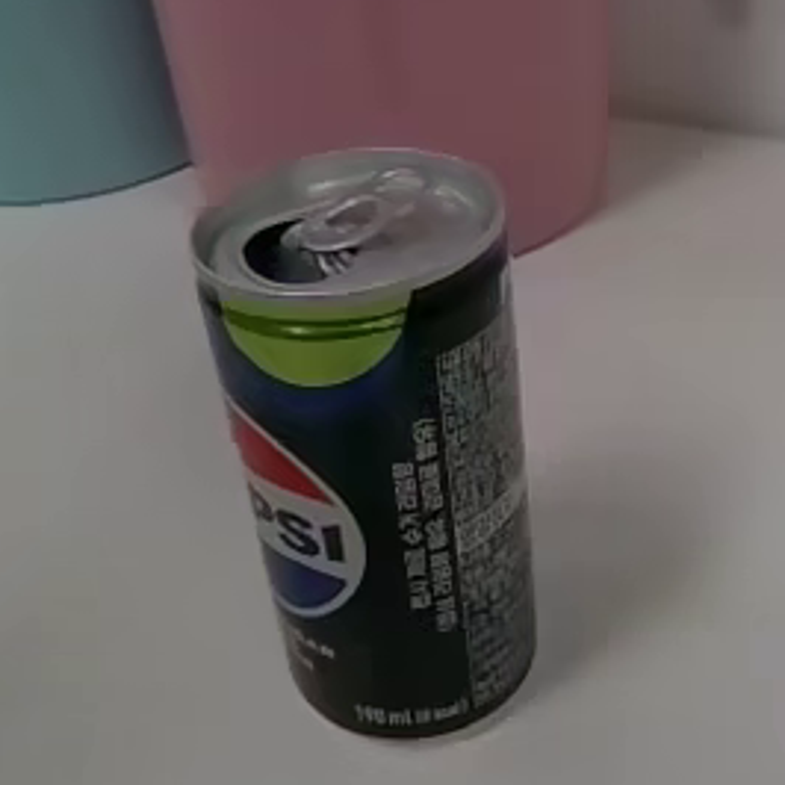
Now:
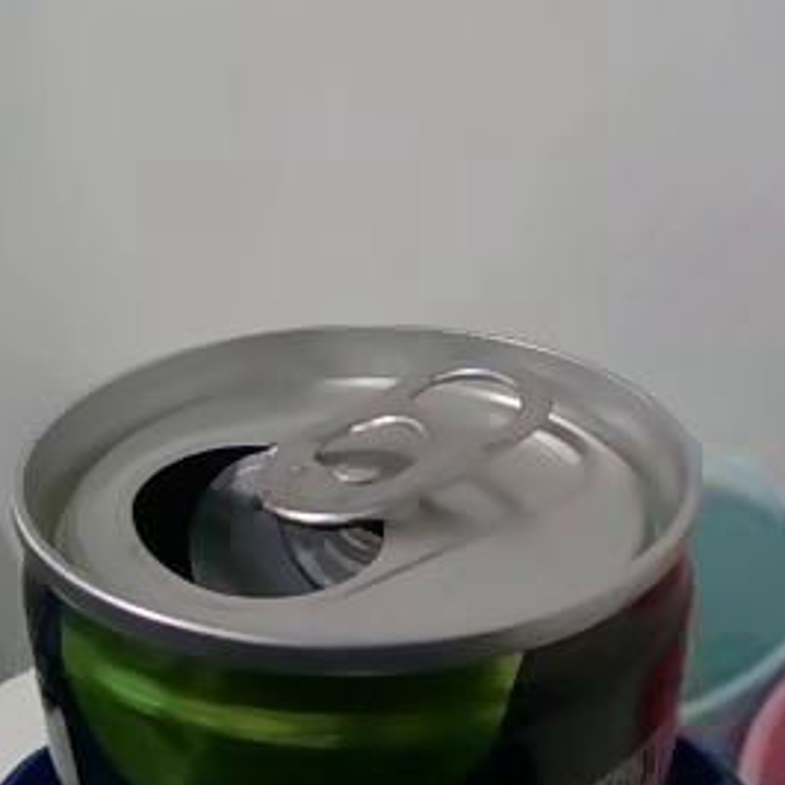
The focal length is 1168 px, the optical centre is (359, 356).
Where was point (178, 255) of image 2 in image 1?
out of view
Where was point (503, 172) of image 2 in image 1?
out of view
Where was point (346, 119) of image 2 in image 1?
out of view
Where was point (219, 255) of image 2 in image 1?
out of view
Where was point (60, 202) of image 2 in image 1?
out of view
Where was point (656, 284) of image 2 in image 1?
out of view
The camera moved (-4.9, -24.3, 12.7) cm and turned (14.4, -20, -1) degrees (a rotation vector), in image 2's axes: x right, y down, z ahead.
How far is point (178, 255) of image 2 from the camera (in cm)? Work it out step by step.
In image 1: out of view, so can't triangulate
Estimated depth ≈ 73.6 cm
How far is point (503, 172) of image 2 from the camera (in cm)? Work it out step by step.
In image 1: out of view, so can't triangulate
Estimated depth ≈ 45.6 cm
